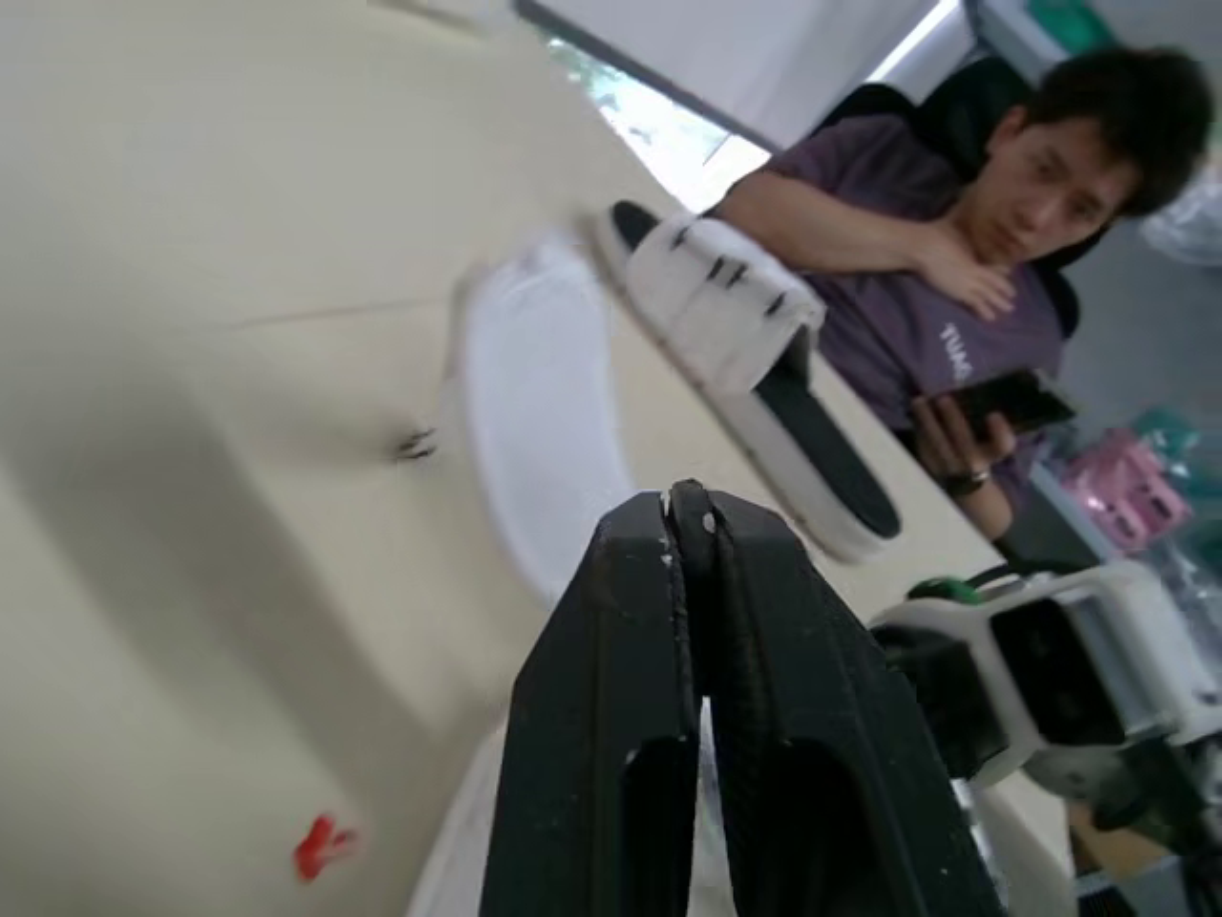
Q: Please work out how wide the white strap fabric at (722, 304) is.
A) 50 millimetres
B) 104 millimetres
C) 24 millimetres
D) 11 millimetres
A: B)
